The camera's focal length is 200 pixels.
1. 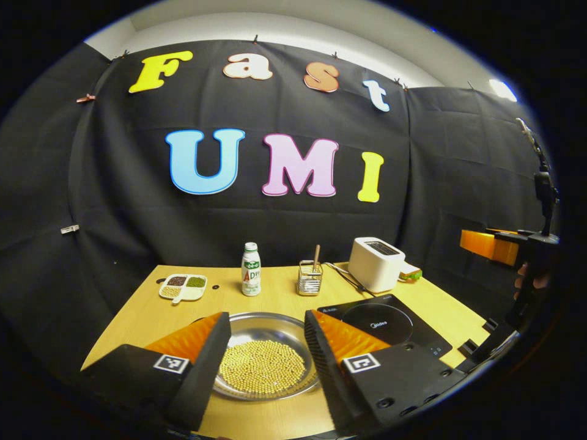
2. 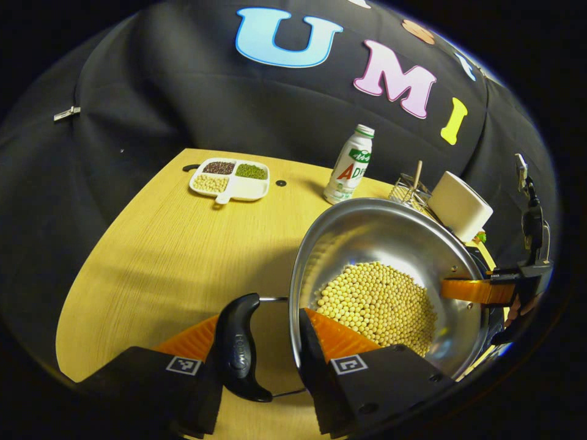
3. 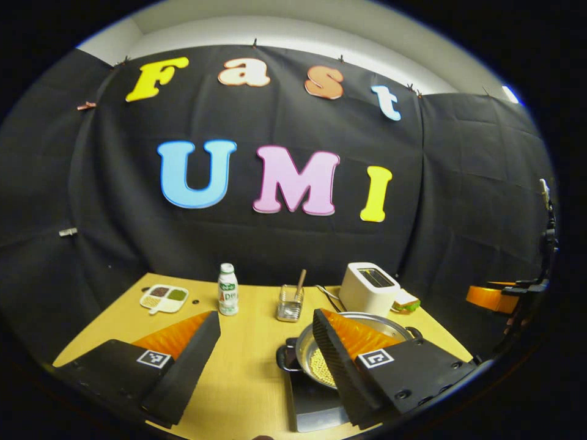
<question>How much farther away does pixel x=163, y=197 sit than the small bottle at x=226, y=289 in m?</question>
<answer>0.158 metres</answer>
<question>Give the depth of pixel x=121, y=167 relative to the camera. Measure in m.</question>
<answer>0.592 metres</answer>
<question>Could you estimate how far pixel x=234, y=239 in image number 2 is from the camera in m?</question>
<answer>0.282 metres</answer>
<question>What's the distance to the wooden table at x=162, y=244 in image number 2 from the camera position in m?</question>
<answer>0.232 metres</answer>
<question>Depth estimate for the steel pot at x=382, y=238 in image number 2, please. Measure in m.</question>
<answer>0.250 metres</answer>
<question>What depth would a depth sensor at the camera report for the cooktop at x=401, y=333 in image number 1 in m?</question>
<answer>0.355 metres</answer>
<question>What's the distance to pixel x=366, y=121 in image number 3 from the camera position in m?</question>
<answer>0.856 metres</answer>
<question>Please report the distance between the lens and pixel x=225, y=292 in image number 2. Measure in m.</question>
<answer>0.211 metres</answer>
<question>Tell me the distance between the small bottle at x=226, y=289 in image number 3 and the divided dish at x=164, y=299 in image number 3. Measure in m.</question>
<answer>0.263 metres</answer>
